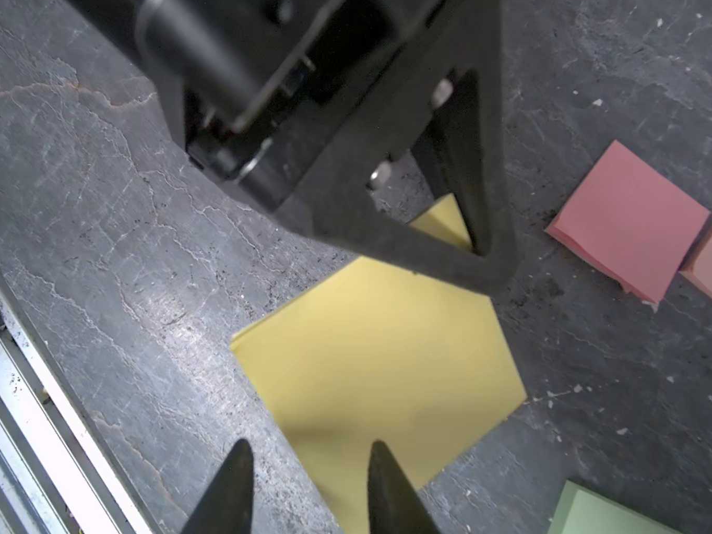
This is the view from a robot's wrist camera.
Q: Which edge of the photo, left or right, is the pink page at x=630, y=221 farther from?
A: Left
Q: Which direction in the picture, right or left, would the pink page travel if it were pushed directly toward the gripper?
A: Left
